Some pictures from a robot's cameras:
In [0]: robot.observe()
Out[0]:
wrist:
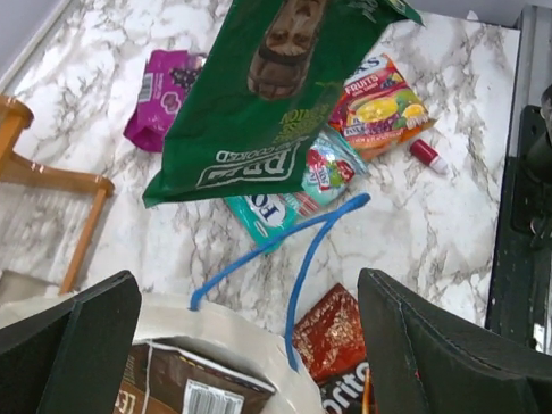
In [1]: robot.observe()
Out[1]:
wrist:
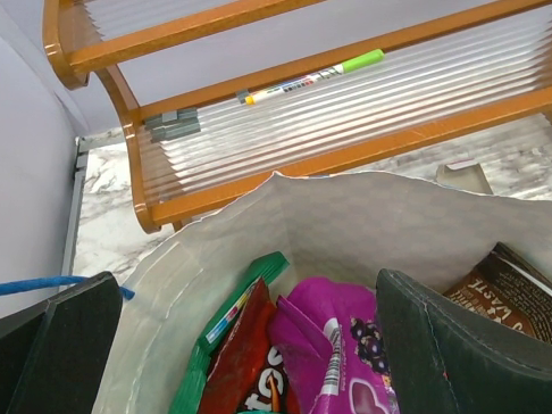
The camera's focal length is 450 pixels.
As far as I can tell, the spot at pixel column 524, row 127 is 57 cm from the camera.
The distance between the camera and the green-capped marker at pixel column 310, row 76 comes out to 44 cm.
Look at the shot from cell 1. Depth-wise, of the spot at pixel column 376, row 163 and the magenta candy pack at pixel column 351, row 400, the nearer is the magenta candy pack at pixel column 351, row 400.
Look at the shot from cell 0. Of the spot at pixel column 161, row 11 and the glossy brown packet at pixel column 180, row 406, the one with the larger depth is the spot at pixel column 161, row 11.
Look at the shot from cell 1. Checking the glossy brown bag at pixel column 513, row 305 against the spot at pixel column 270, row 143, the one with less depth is the glossy brown bag at pixel column 513, row 305.
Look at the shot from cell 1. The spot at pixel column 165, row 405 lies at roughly 27 cm from the camera.
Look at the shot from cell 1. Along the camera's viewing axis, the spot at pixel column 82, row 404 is 11 cm out.
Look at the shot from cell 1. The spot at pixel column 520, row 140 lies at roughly 56 cm from the camera.
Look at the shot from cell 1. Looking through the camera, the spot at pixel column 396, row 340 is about 13 cm away.
